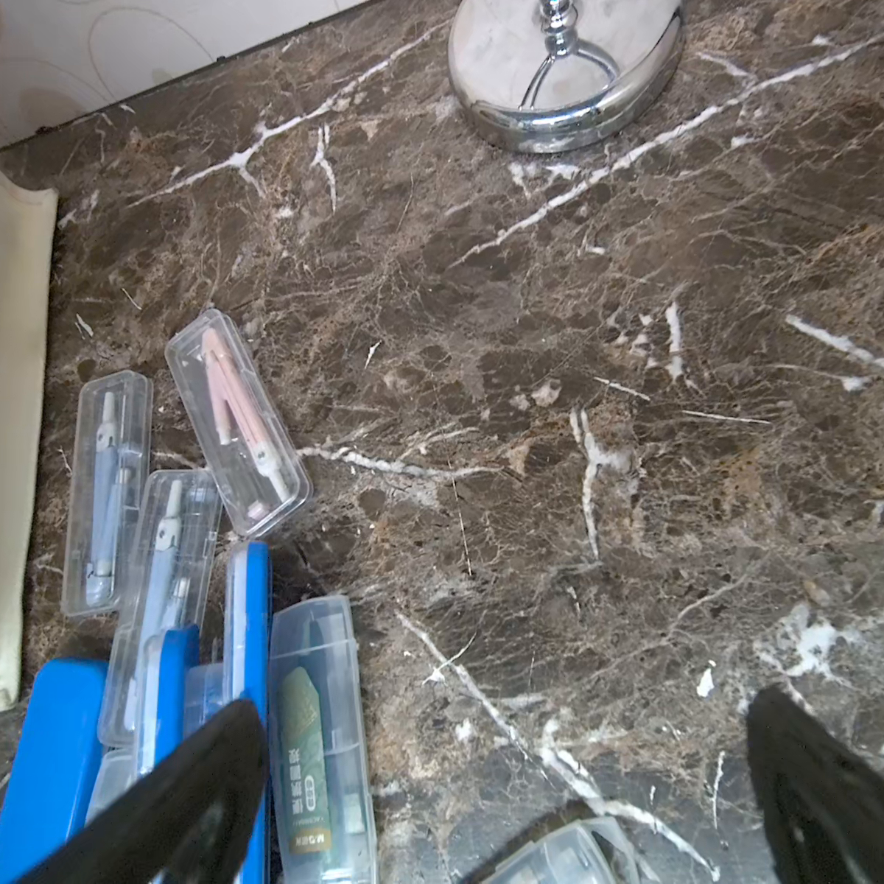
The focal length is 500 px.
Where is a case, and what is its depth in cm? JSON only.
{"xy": [252, 458], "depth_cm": 28.7}
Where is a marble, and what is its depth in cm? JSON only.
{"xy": [630, 370], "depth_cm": 25.7}
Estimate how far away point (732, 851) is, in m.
0.201
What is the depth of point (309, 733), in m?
0.233
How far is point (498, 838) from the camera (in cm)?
22.2
